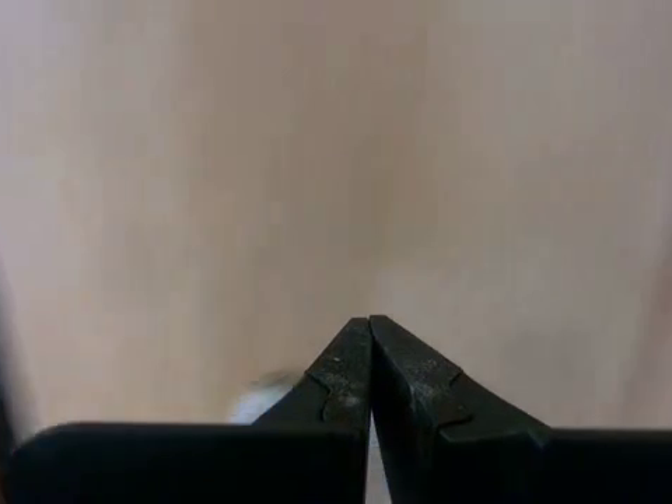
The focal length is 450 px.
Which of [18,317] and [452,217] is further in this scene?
[18,317]

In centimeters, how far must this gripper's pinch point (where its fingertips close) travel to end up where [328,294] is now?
19.2

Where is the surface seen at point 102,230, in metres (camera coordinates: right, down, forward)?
(-0.160, -0.015, 0.308)

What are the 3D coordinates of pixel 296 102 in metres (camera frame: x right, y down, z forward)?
(-0.023, -0.085, 0.258)

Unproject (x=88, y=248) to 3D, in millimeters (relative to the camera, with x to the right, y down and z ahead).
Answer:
(-174, -2, 315)

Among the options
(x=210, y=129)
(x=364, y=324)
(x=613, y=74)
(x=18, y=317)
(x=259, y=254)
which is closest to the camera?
(x=364, y=324)

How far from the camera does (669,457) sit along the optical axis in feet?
0.11

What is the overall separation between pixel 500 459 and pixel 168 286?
0.30 meters

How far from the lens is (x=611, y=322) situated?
0.918ft

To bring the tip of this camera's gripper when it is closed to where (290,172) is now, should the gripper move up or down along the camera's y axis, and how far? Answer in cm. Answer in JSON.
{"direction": "up", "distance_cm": 6.8}

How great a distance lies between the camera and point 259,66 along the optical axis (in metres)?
0.25

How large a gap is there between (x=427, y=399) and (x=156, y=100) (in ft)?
0.85

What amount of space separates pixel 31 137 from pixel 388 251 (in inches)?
9.51

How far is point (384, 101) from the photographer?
251 millimetres

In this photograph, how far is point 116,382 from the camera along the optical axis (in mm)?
359

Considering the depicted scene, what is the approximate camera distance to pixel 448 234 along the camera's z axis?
0.898ft

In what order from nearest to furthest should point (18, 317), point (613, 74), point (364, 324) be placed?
point (364, 324) → point (613, 74) → point (18, 317)

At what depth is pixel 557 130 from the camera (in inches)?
9.60

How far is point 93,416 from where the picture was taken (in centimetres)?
37.9

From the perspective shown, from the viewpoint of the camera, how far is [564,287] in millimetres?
276

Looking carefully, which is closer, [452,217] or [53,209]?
[452,217]

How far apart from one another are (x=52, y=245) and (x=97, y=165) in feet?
0.24

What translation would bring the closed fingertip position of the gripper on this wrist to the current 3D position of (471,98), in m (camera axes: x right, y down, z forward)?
(0.064, -0.102, 0.135)

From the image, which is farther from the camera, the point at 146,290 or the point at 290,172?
the point at 146,290

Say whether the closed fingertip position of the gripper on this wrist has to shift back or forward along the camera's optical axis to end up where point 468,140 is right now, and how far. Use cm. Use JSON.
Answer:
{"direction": "forward", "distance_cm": 14.3}

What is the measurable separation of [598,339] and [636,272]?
0.05 meters

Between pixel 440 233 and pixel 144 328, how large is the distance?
225mm
